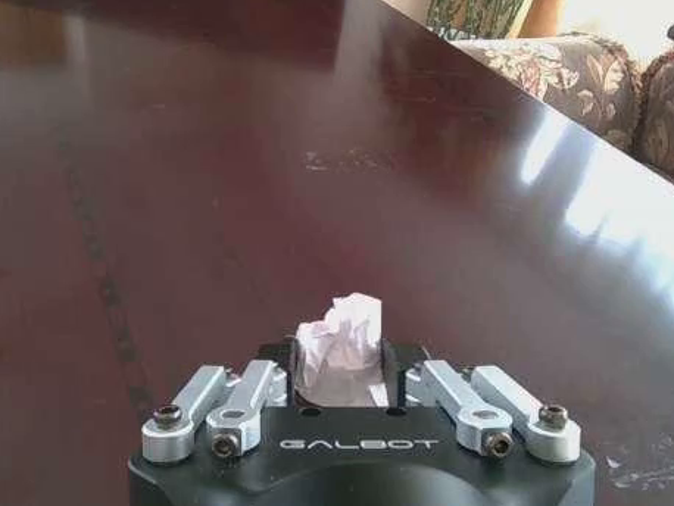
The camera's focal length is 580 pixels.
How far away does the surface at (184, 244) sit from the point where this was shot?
The camera is 27.6 centimetres from the surface at (184, 244).
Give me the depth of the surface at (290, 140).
Estimated at 37.0 centimetres.
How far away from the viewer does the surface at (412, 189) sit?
It's roughly 35.0 centimetres from the lens.
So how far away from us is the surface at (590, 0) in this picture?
I'd estimate 237.6 centimetres.
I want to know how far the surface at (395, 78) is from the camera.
Depth: 47.7 centimetres.
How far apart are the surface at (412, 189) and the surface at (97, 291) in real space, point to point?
Straight line: 19.1 centimetres.
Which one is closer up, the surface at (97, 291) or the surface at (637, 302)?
The surface at (97, 291) is closest.
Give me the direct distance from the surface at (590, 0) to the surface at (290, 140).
Around 248.1 centimetres, point to point.
